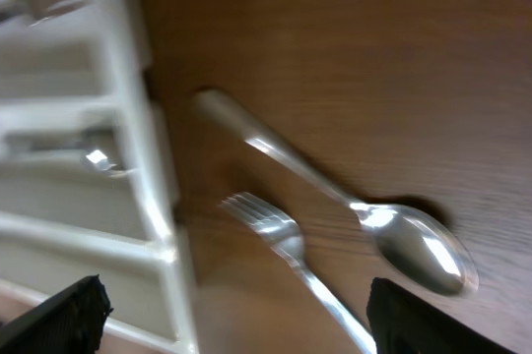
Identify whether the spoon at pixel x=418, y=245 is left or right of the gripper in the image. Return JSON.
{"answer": "right"}

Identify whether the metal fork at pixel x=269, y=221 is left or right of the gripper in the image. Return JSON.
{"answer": "right"}

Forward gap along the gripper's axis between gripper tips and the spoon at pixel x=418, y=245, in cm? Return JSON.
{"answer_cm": 8.8}

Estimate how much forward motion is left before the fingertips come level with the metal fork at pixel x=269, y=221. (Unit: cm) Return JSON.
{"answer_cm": 12.4}

